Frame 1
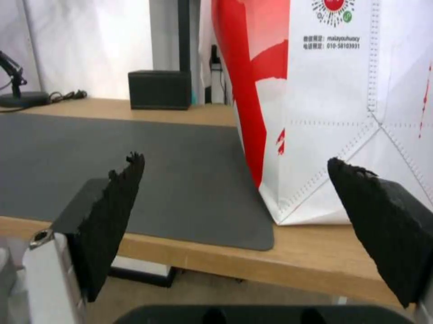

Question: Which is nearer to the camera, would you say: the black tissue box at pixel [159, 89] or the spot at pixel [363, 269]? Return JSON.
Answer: {"answer": "spot at pixel [363, 269]"}

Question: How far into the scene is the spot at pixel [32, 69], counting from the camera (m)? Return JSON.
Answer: {"answer_m": 0.941}

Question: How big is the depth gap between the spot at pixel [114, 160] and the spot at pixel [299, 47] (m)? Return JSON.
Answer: {"answer_m": 0.187}

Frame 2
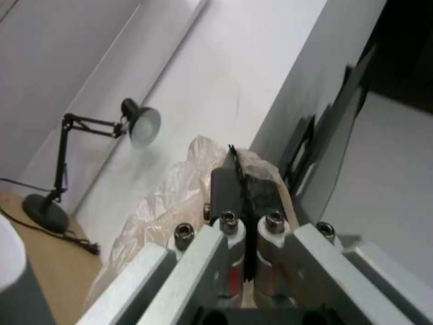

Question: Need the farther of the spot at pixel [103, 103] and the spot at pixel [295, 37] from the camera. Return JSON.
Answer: {"answer": "spot at pixel [103, 103]"}

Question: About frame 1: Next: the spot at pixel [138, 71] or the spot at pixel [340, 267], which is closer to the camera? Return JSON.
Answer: {"answer": "spot at pixel [340, 267]"}

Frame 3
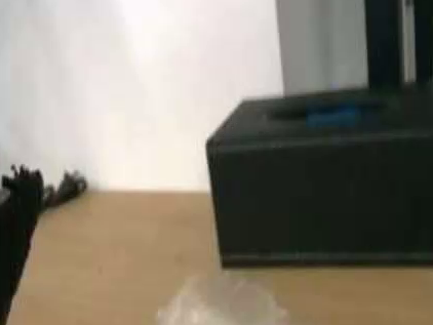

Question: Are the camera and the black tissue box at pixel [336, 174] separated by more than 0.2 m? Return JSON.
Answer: {"answer": true}

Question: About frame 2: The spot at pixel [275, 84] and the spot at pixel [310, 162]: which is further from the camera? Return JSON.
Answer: {"answer": "spot at pixel [275, 84]"}

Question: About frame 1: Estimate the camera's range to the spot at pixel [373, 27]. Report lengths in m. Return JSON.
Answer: {"answer_m": 0.215}

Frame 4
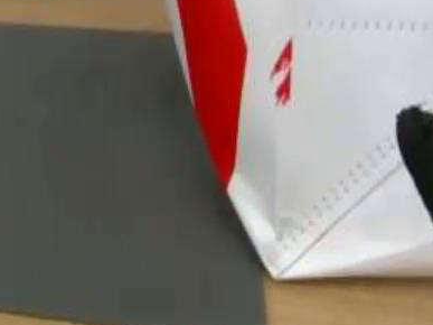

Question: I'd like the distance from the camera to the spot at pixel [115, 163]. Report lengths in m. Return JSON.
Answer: {"answer_m": 0.343}

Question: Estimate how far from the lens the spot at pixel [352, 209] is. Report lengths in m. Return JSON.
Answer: {"answer_m": 0.266}

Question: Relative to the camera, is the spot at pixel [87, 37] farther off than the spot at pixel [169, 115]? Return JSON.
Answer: {"answer": true}

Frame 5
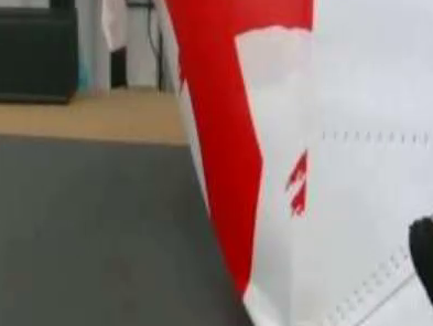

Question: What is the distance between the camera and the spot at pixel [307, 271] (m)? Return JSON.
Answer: {"answer_m": 0.257}

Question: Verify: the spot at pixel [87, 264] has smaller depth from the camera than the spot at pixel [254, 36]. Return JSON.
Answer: {"answer": false}

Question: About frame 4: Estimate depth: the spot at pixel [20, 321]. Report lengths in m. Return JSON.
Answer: {"answer_m": 0.230}

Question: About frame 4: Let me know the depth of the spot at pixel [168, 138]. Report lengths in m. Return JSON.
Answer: {"answer_m": 0.374}

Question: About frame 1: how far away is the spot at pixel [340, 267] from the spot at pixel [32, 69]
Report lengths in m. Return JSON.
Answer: {"answer_m": 1.225}

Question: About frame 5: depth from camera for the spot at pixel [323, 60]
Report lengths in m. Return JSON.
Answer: {"answer_m": 0.247}

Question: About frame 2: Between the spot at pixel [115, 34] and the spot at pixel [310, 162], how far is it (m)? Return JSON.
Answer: {"answer_m": 1.068}

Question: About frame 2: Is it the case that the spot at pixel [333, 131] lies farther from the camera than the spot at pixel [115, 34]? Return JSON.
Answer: {"answer": false}

